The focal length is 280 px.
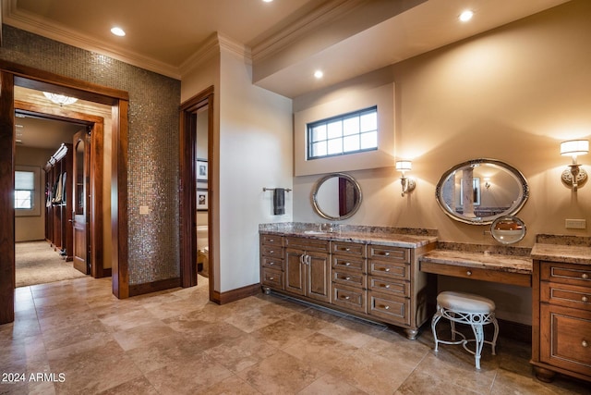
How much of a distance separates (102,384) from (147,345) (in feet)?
1.80

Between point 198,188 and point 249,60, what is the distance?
2.78 metres

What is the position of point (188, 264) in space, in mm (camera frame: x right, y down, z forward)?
(-1638, 1021, 4312)

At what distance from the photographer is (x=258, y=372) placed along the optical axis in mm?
2104

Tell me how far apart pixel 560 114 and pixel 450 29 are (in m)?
1.26

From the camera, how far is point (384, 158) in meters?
3.47

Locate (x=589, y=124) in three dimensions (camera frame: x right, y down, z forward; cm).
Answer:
(246, -61, 235)

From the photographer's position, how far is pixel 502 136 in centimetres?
273

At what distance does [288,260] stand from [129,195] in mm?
2374

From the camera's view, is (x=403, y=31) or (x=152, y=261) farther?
(x=152, y=261)

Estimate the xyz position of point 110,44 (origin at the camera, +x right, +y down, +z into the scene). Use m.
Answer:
(-2.40, -1.97, 3.64)

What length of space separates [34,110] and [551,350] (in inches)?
266

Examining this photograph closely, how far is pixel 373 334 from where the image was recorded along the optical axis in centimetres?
274

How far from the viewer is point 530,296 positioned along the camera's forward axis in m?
2.57

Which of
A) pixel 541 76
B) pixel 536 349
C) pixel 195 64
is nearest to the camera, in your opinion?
pixel 536 349

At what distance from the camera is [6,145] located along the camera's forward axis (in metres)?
2.99

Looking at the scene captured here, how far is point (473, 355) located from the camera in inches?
91.6

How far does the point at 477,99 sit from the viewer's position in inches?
113

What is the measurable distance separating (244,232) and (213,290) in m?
0.84

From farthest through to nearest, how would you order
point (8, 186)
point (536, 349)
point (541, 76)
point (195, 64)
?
point (195, 64)
point (8, 186)
point (541, 76)
point (536, 349)

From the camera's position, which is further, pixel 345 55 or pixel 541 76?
pixel 345 55

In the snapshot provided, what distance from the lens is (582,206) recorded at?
236cm

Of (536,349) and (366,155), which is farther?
(366,155)
